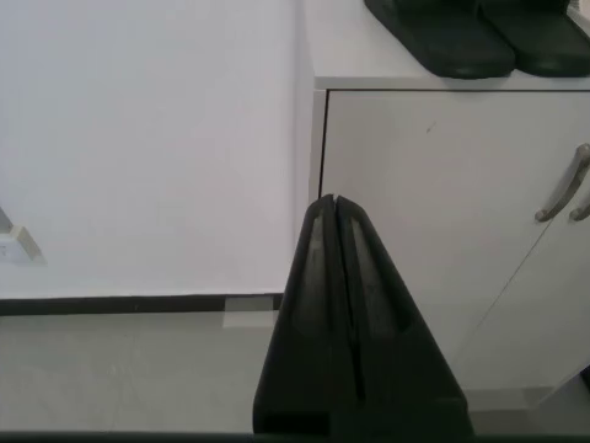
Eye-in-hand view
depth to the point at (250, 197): 686 millimeters
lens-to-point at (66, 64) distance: 516 millimeters
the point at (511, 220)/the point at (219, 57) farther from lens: The point at (219, 57)
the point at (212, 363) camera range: 849 millimeters
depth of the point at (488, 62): 258 millimeters
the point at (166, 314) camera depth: 916 millimeters
